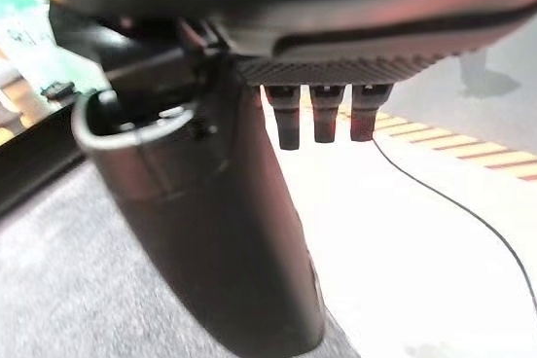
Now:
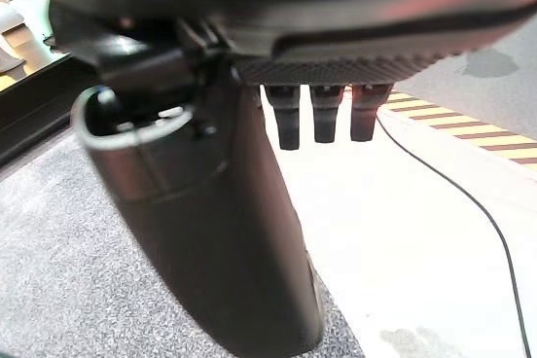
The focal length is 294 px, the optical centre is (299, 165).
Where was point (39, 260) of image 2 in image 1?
[38, 317]
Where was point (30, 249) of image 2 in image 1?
[29, 306]
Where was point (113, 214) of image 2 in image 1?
[113, 262]
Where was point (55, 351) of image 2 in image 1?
out of view
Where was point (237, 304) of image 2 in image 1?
on the gripper
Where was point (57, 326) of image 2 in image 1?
out of view
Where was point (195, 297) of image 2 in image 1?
on the gripper
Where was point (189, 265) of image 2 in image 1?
on the gripper
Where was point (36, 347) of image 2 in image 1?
out of view
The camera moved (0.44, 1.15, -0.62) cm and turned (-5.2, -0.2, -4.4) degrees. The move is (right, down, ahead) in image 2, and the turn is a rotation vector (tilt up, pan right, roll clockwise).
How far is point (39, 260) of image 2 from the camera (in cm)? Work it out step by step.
In image 1: (38, 317)
Lens distortion: small
Without the rotation = (38, 317) rotated by (5.2, 0.2, 4.4) degrees = (40, 265)
Disparity in y = 265 - 260 = 5 px, too small to triangulate
Estimated depth ~ 60.2 cm
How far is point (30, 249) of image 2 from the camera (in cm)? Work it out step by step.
In image 1: (29, 306)
Lens distortion: small
Without the rotation = (29, 306) rotated by (5.2, 0.2, 4.4) degrees = (32, 254)
Disparity in y = 254 - 249 = 5 px, too small to triangulate
Estimated depth ~ 63.2 cm
